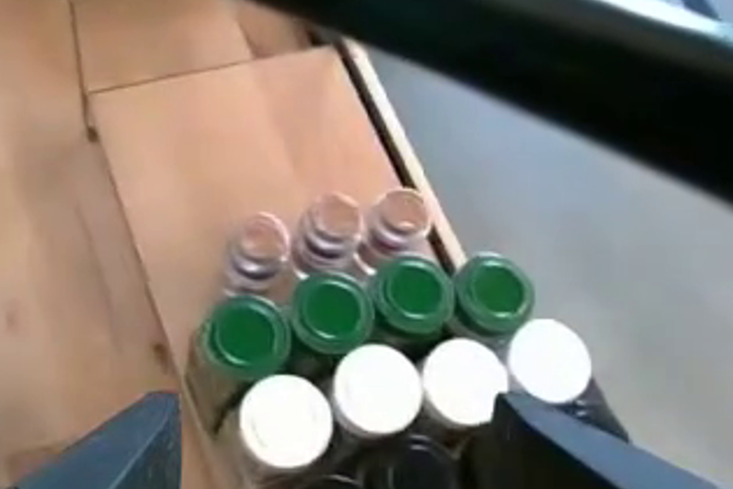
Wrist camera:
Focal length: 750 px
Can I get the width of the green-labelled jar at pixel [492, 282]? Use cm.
Around 4.4 cm.
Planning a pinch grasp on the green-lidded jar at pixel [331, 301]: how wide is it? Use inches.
Around 1.6 in.
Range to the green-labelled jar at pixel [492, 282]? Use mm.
Around 405 mm.
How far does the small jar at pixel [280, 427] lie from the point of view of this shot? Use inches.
Around 14.0 in.
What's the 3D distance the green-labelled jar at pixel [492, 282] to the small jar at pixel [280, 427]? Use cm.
Around 14.3 cm.
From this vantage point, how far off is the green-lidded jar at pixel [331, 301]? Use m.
Around 0.384 m.
